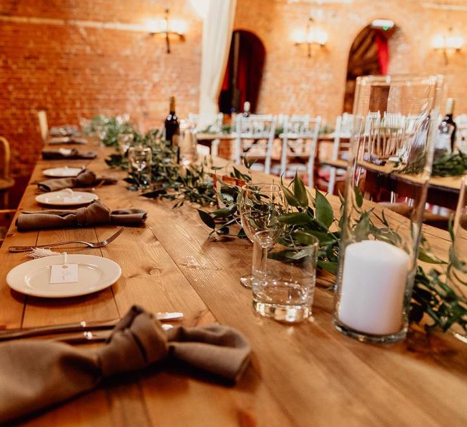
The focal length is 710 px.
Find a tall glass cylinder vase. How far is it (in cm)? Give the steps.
Position in the image: (384, 204)
Endpoints: (367, 340), (401, 75)
Span in pixels = √((401 − 367)² + (340 − 75)²) = 267 px
True span ≈ 36.6 cm
Depth = focal length × true span / span in pixels = 710 × 36.6 / 267 = 97.3 cm
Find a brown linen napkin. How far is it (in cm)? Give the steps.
Position in the image: (80, 217)
Endpoints: (16, 221), (147, 214)
Span in pixels = √((147 − 16)² + (221 − 214)²) = 131 px
True span ≈ 26.0 cm
Depth = focal length × true span / span in pixels = 710 × 26.0 / 131 = 140.9 cm
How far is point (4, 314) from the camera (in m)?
0.984
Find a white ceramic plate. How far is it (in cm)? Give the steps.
Position in the image: (41, 276)
Endpoints: (6, 280), (120, 273)
Span in pixels = √((120 − 6)² + (280 − 273)²) = 114 px
True span ≈ 17.5 cm
Depth = focal length × true span / span in pixels = 710 × 17.5 / 114 = 109.0 cm
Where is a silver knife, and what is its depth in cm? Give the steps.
Position in the image: (90, 337)
Endpoints: (47, 340), (173, 326)
Span in pixels = √((173 − 47)² + (340 − 326)²) = 127 px
True span ≈ 16.5 cm
Depth = focal length × true span / span in pixels = 710 × 16.5 / 127 = 92.2 cm
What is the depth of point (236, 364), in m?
0.852
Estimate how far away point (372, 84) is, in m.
0.978
